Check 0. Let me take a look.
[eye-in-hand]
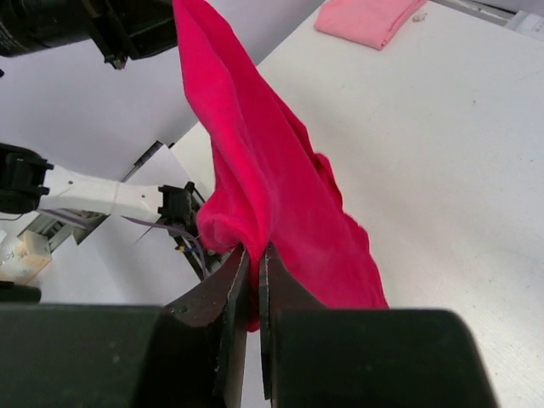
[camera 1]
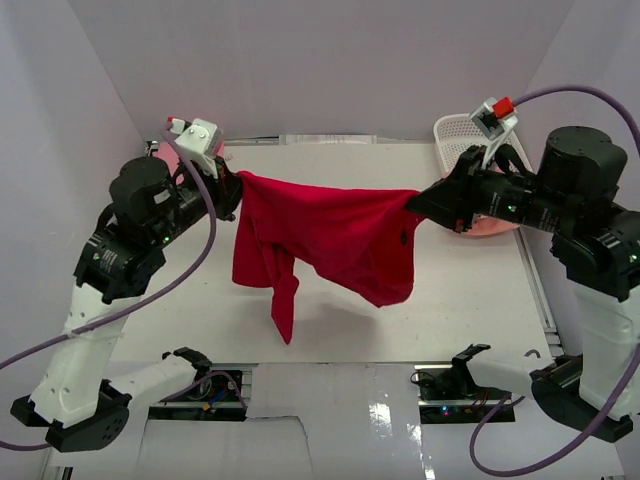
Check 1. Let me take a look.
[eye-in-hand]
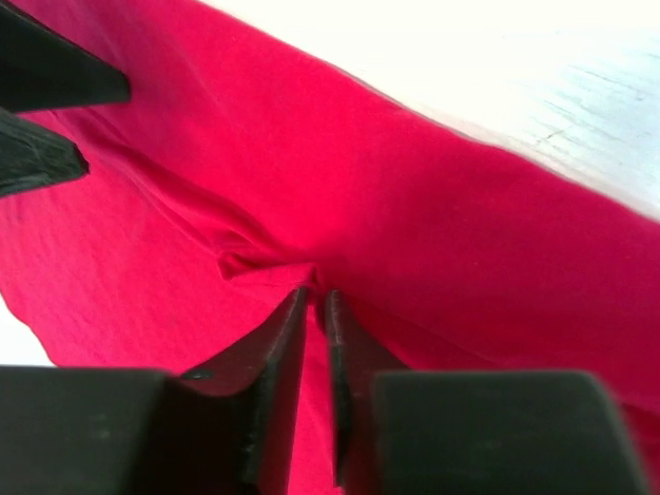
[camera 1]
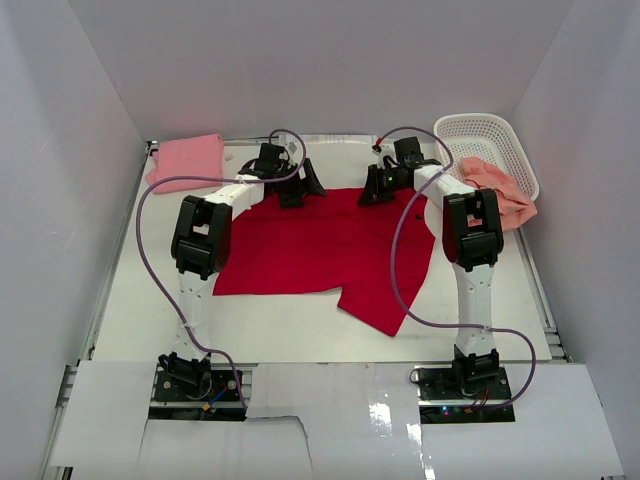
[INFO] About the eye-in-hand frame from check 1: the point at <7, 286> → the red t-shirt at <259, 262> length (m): 0.346
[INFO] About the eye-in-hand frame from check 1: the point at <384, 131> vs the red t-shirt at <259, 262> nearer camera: point at <384, 131>
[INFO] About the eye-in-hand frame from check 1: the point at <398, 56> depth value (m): 0.135
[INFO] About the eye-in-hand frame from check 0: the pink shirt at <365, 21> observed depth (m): 0.773
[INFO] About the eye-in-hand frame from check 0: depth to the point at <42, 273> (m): 0.954
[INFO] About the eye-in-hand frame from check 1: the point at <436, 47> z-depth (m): 0.127
